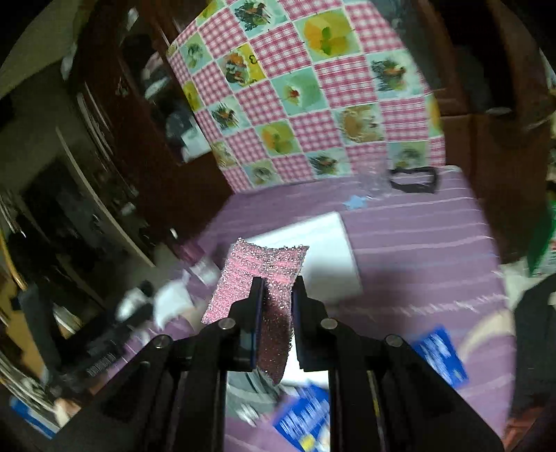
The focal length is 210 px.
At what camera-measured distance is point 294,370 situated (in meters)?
0.22

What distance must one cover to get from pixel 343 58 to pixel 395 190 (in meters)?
0.34

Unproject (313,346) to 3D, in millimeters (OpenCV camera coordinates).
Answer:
(15, 44, 72)

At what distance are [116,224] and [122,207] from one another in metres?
0.56

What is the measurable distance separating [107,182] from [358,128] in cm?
269.0

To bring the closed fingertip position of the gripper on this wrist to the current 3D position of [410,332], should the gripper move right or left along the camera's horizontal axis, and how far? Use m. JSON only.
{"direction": "right", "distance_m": 0.188}

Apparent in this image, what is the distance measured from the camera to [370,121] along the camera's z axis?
44.7cm

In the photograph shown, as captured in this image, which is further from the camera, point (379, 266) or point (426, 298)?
point (379, 266)

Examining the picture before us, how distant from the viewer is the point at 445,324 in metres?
0.20

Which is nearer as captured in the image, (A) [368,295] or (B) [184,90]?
(A) [368,295]

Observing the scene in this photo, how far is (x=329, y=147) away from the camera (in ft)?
1.84

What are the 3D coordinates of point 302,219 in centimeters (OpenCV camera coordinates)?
(7.2, -2.7, 55.4)

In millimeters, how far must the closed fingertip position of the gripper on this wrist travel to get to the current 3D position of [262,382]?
184

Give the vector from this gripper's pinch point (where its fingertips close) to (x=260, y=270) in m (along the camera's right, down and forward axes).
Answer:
(-0.011, -0.010, 0.004)

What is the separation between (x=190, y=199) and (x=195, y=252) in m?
0.68

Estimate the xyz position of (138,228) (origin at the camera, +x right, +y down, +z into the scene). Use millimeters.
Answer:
(-1729, -15, 2312)

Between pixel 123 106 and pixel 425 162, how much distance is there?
127.7 centimetres

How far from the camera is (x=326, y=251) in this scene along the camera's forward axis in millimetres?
426

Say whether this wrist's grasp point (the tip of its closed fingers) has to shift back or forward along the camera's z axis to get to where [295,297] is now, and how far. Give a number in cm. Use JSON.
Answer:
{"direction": "back", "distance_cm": 2.7}

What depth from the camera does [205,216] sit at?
1101 millimetres

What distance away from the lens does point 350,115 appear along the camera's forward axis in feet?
1.49

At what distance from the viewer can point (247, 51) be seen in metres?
0.39

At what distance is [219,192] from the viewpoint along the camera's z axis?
3.028 ft

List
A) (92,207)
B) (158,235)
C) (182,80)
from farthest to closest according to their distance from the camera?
(92,207), (158,235), (182,80)

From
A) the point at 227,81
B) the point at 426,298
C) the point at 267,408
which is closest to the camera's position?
the point at 267,408

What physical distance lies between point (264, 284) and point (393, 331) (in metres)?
0.24

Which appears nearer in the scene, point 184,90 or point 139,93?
point 184,90
